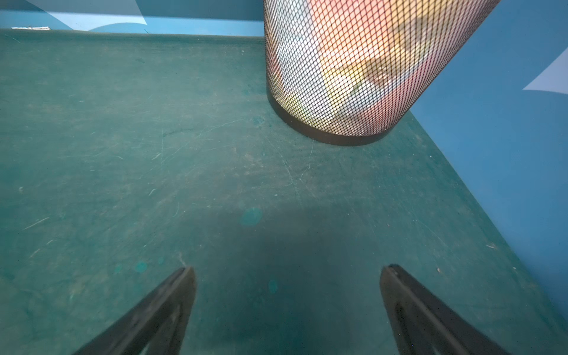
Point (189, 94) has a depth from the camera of 10.1 in.
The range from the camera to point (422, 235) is 7.7 in.
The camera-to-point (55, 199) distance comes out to 6.5 in.
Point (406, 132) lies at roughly 10.8 in from the camera.
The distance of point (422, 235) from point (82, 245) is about 11.5 in.
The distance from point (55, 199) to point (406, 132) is 15.1 in.
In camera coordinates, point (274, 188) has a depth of 7.9 in.
